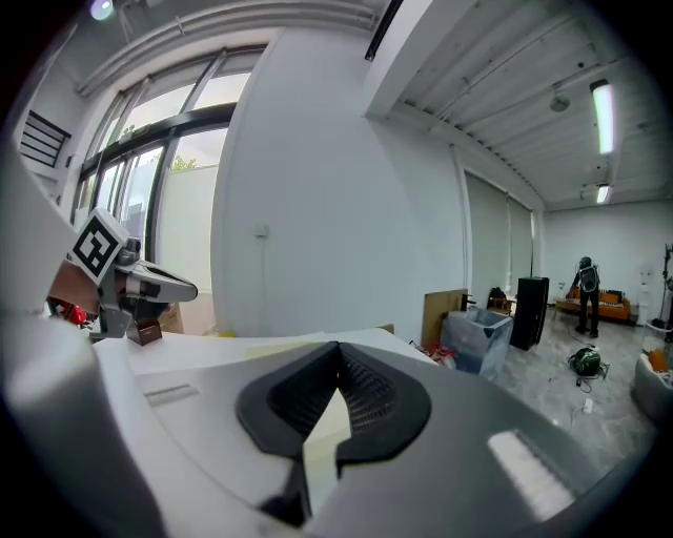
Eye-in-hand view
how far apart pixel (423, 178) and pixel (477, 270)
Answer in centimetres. 150.3 centimetres.
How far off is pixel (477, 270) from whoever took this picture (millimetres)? 1771 millimetres.
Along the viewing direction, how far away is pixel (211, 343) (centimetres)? 45.2 centimetres.
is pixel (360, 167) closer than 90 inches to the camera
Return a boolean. True
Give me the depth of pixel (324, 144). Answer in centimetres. 107.3 centimetres.
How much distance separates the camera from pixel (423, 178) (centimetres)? 129.4 centimetres.
